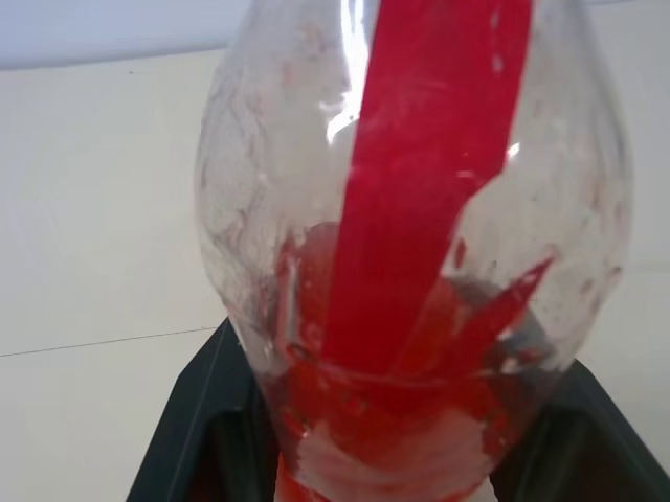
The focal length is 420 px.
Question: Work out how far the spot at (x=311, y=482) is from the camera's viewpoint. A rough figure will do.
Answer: 7 cm

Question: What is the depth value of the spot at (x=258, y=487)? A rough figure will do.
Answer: 7 cm

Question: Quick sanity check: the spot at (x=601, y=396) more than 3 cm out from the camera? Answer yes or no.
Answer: Yes

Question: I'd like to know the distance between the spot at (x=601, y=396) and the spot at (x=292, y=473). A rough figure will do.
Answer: 5 cm

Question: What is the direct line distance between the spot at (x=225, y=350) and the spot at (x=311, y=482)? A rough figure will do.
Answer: 3 cm

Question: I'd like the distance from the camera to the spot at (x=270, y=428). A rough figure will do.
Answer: 7 cm

